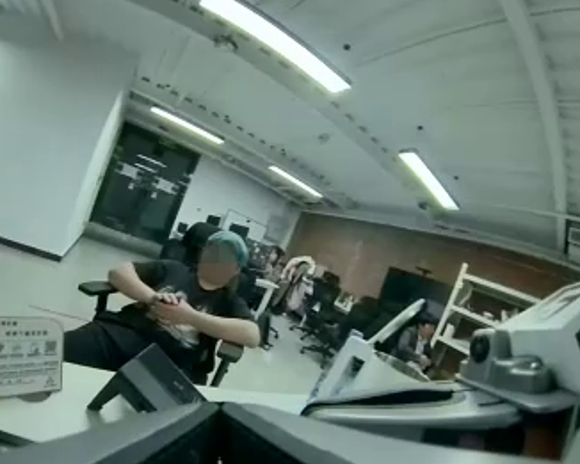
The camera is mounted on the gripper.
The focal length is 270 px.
distance from camera to the spot at pixel (369,379), in m? Tell me briefly.

Roughly 0.49 m from the viewpoint.

Who's closer to the camera, the spot at pixel (16,358) or the spot at pixel (13,75)? Tell me briefly.

Should be the spot at pixel (16,358).

How far away from the viewer does the spot at pixel (271,297) sit, in m? Tell me briefly.

Somewhere near 3.48 m.

Check whether the distance from the camera to the spot at pixel (447,171) is below 1.8 m. Reply YES or NO.

NO

How far does the camera sit from the spot at pixel (57,137), in m? Tell me briefly.

Somewhere near 2.35 m.

